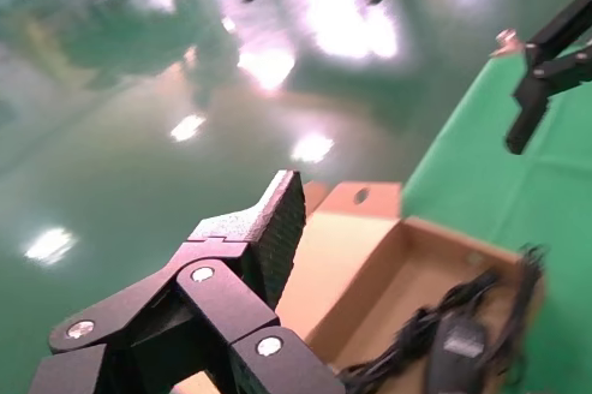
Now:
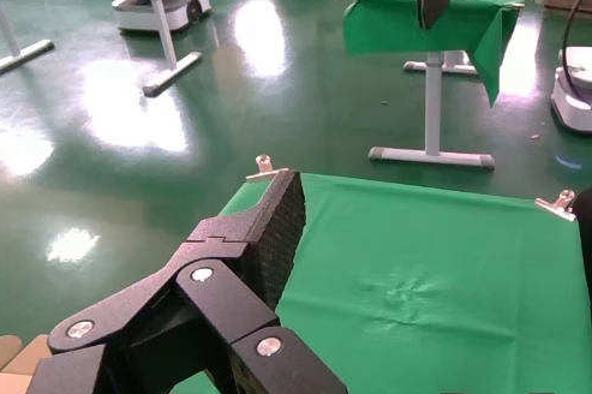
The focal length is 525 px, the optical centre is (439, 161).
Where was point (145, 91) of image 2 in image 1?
[367, 0]
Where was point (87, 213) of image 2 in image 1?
[327, 113]
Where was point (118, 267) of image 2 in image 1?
[362, 154]
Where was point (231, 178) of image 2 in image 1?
[447, 74]
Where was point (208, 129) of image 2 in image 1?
[422, 31]
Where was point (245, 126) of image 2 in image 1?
[459, 26]
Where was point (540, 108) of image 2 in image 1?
out of view
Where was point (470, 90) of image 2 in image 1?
out of view
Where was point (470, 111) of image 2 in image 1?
out of view
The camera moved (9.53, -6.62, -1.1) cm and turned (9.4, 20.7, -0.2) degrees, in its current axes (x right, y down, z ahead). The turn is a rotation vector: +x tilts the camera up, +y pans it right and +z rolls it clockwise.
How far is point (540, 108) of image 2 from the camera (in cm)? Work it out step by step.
Same point in image 1: out of view, so can't triangulate
Depth ≈ 248.2 cm
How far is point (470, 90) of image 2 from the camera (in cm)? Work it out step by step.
Same point in image 1: out of view, so can't triangulate
Depth ≈ 260.9 cm
